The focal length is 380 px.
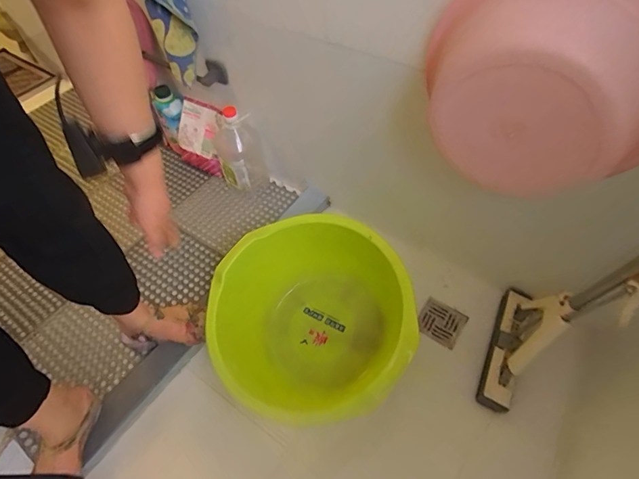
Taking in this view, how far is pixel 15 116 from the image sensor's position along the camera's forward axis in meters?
0.486

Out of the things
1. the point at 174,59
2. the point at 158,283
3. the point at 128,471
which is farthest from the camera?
the point at 158,283

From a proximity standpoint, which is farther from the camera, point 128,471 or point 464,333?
point 464,333

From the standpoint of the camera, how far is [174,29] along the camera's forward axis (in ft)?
2.966

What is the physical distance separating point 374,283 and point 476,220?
0.392 meters

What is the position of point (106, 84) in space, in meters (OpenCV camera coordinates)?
(-0.223, -0.162, 0.389)

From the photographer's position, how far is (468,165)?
63.2 centimetres

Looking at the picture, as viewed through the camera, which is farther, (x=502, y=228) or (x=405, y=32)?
(x=502, y=228)

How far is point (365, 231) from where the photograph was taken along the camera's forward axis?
78.1 centimetres

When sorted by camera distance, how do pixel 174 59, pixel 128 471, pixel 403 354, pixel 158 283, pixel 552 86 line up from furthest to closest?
pixel 158 283
pixel 174 59
pixel 128 471
pixel 403 354
pixel 552 86

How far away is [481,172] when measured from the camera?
2.037ft

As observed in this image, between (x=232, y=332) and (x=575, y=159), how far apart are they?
0.723 m

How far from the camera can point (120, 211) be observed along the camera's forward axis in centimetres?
119.5

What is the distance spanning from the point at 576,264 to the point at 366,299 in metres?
0.460

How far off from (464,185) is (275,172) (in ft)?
1.886

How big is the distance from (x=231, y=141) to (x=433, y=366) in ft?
2.766

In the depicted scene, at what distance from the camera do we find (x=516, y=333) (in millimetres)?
889

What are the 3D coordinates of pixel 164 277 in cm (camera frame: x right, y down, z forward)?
(-43.0, 10.5, 103.9)

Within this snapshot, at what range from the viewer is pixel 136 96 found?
410 mm

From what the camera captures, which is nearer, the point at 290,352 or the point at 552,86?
the point at 552,86

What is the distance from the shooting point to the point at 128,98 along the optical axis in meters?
0.406

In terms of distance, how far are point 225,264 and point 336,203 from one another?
48.6cm

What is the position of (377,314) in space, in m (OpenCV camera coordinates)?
(0.134, 0.176, 0.889)
